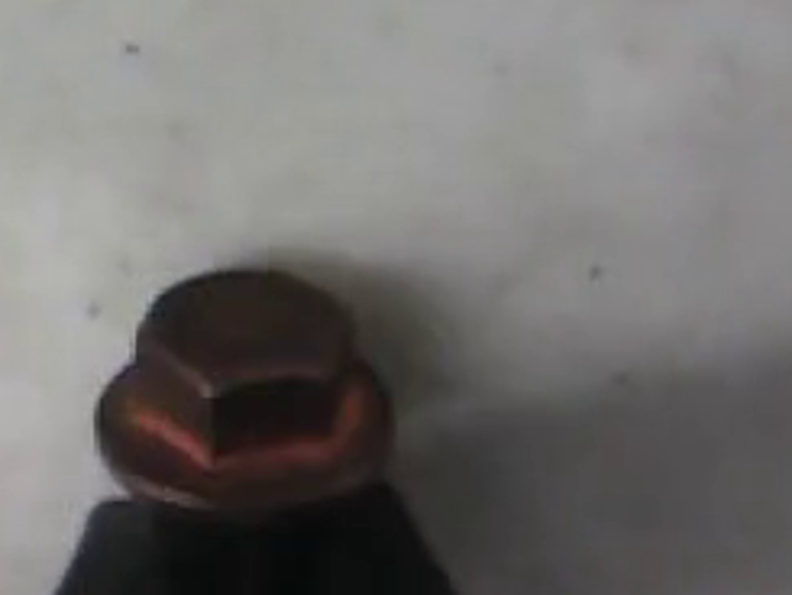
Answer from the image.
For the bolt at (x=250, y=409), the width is 1.9 cm.
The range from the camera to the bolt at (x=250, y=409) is 10.4 cm.
